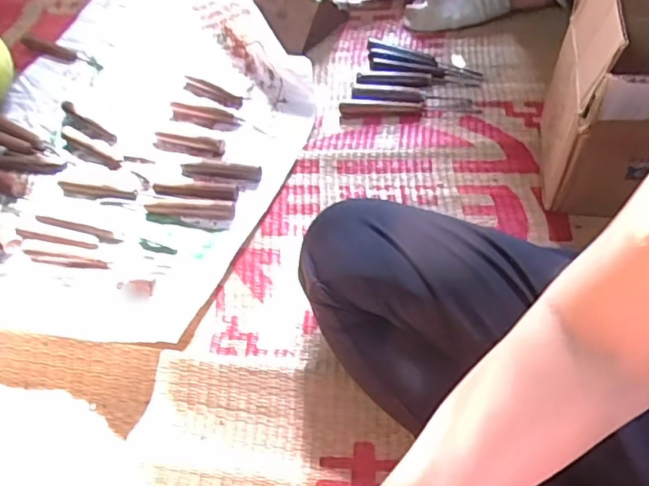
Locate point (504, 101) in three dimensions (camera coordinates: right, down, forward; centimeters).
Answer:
(24.1, -18.8, 74.9)

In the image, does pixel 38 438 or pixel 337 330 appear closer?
pixel 337 330

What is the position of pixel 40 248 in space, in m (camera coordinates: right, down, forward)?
(-0.317, 0.006, 0.627)

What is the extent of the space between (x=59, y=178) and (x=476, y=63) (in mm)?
578

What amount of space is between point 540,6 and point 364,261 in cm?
62.9

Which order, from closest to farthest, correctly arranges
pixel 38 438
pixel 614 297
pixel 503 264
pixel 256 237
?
pixel 614 297
pixel 503 264
pixel 38 438
pixel 256 237

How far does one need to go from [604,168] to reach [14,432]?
2.040 feet

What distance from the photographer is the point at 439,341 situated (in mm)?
434

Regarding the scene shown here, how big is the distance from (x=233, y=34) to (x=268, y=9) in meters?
0.074

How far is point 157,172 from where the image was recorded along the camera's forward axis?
2.286ft

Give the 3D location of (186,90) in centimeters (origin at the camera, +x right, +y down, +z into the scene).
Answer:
(-19.3, -21.3, 78.3)

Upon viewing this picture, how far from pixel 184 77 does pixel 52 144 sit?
0.653 ft

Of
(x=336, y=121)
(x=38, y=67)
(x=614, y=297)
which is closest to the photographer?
(x=614, y=297)

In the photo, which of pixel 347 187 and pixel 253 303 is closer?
pixel 253 303

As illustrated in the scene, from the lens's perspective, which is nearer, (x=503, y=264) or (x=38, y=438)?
(x=503, y=264)

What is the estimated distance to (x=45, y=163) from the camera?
70.0 cm

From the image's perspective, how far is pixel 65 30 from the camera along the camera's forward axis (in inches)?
34.17

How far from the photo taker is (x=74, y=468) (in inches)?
19.96

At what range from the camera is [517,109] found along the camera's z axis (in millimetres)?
743

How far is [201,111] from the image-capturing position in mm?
762

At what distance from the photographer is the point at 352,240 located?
19.02 inches

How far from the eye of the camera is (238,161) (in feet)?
2.283

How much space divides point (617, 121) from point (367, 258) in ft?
0.827
